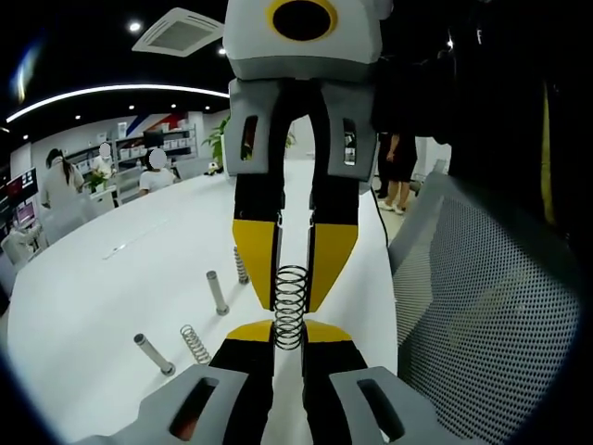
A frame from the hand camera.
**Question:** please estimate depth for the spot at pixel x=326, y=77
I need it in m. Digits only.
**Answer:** 0.082

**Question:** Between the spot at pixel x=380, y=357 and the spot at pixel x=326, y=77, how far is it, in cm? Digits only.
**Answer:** 22.9

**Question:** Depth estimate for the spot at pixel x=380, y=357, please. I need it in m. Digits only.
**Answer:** 0.149

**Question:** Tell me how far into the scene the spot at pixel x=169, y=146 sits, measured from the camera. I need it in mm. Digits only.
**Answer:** 4600

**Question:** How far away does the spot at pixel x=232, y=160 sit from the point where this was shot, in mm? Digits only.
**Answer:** 91

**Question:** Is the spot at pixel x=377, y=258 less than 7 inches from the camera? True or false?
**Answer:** false

